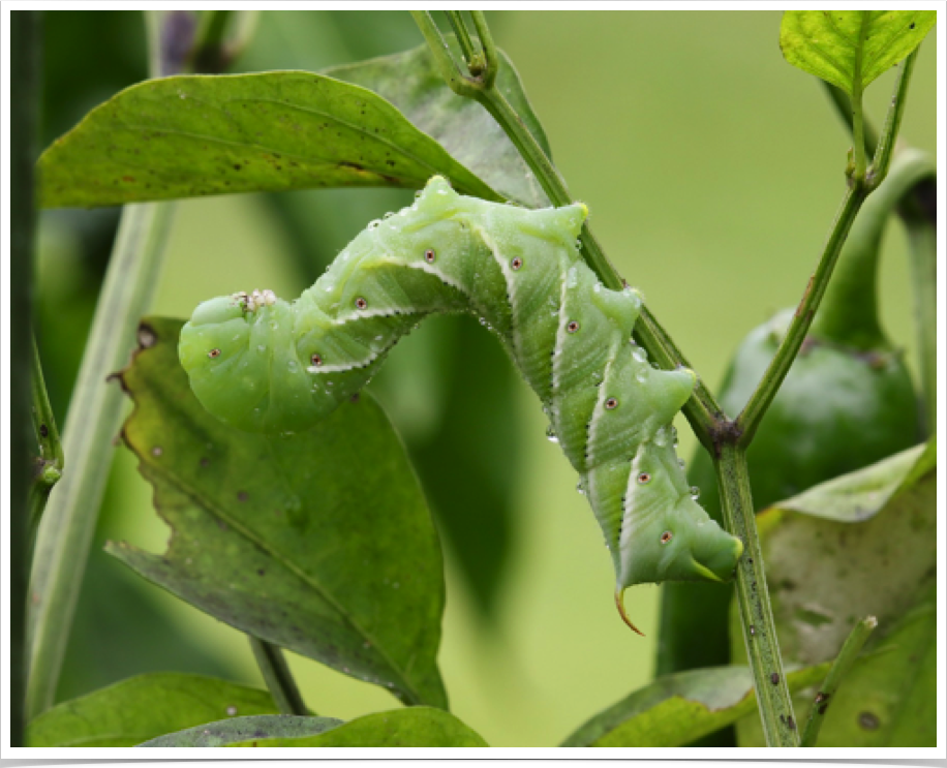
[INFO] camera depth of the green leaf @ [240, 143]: 152 mm
